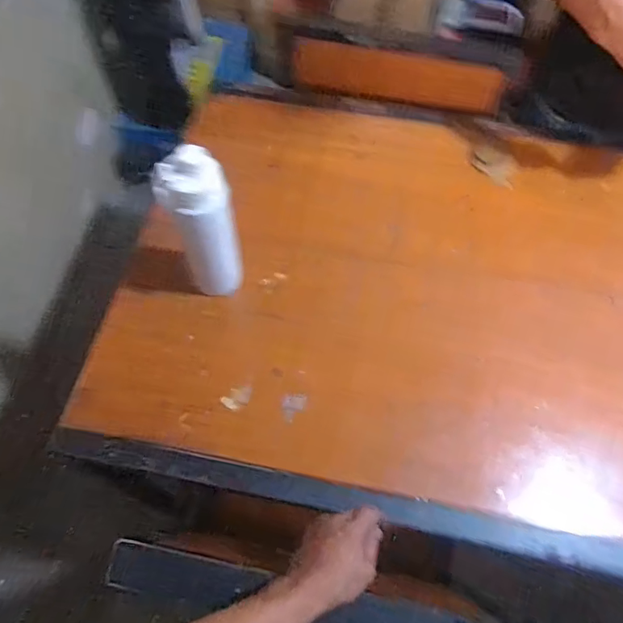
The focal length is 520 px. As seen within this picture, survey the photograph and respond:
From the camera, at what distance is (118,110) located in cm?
198.6

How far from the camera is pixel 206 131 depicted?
944 mm

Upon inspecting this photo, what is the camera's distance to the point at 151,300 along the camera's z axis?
0.848 metres

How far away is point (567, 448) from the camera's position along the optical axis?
734 mm

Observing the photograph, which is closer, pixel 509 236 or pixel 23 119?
pixel 509 236

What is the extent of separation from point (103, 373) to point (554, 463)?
0.679 meters

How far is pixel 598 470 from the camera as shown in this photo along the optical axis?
72.1 cm

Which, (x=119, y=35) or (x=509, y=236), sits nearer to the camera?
(x=509, y=236)

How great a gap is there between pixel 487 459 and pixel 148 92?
77.12 inches

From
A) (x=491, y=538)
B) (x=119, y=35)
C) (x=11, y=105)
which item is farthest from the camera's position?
(x=119, y=35)

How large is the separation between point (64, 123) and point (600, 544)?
185.0 cm

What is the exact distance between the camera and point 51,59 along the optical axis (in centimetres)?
160.6

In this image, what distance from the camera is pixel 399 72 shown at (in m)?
1.133

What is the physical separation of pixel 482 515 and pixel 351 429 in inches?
8.61

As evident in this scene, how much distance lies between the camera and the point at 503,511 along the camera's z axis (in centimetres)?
71.0

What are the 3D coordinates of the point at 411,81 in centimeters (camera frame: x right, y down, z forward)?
(21.9, -50.5, 114.0)

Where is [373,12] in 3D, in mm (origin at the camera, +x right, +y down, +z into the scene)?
(229, -1107, 1919)

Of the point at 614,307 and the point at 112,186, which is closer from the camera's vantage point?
the point at 614,307

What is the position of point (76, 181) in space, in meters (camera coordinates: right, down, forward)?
(-0.859, -0.473, 1.892)

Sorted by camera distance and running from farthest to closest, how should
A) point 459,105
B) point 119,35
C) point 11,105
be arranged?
point 119,35
point 11,105
point 459,105

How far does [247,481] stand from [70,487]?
242mm

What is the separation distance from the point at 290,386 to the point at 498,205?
523 millimetres

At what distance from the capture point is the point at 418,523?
2.334 ft
